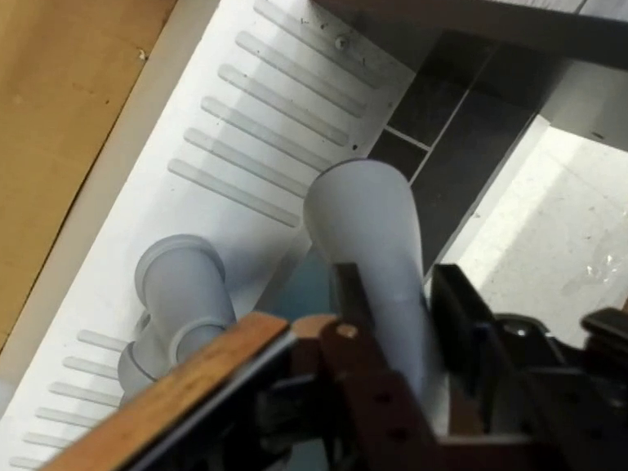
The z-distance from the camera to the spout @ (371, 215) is 17.7 centimeters.
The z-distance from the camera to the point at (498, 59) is 20.6 centimeters.
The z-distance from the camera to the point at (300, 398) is 11.8 centimeters.
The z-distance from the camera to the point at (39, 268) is 39.5 centimeters.
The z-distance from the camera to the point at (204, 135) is 30.5 centimeters.
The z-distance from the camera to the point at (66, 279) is 32.5 centimeters.
